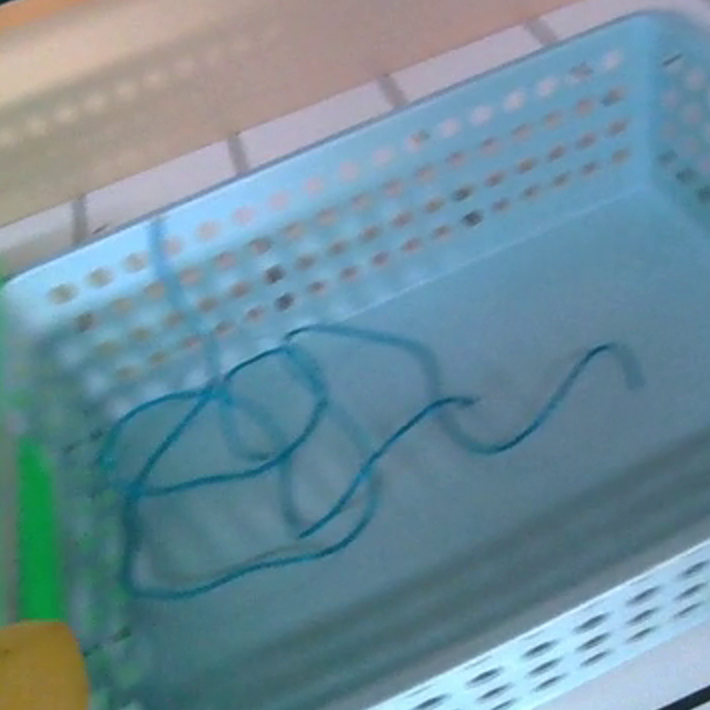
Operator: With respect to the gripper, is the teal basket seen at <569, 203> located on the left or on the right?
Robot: right
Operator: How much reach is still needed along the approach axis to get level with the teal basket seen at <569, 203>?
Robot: 289 mm
